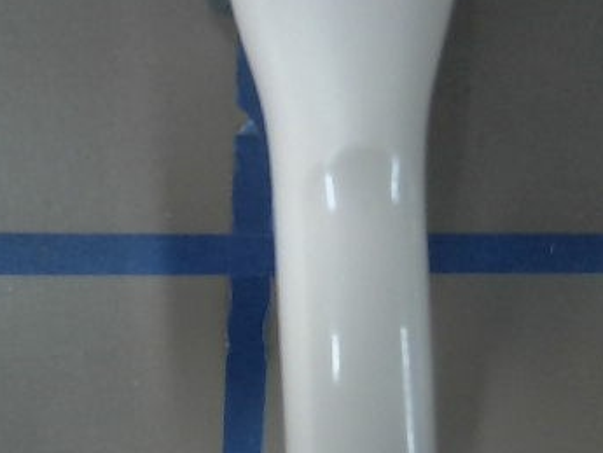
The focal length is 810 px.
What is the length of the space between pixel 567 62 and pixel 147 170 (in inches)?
3.72

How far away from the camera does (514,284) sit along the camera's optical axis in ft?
0.65

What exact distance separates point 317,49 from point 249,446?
0.11 metres

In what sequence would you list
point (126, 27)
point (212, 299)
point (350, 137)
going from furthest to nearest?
point (212, 299)
point (126, 27)
point (350, 137)

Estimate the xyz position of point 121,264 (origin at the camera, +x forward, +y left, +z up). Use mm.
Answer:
(179, 40, -9)

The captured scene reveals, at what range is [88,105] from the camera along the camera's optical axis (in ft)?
0.55

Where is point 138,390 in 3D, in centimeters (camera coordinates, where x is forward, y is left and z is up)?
(18.9, 3.9, -3.9)

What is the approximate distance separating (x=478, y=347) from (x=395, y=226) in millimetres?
88

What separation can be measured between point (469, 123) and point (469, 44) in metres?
0.02

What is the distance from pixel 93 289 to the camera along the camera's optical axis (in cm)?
18.0

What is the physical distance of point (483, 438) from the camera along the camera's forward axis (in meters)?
0.21

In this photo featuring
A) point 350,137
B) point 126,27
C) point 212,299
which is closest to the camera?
point 350,137

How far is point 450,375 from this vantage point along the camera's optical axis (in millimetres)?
201

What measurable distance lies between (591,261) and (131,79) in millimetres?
115

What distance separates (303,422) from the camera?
0.13 m

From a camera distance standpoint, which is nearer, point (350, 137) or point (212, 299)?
point (350, 137)

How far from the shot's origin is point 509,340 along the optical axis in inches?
7.91

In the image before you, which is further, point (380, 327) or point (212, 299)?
point (212, 299)

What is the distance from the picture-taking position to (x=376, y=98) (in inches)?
4.68

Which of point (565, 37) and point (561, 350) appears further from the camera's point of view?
point (561, 350)

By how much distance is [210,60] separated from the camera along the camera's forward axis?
0.17 metres

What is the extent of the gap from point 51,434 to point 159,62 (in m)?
0.09

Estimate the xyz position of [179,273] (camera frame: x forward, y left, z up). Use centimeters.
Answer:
(18.2, 2.8, -1.1)
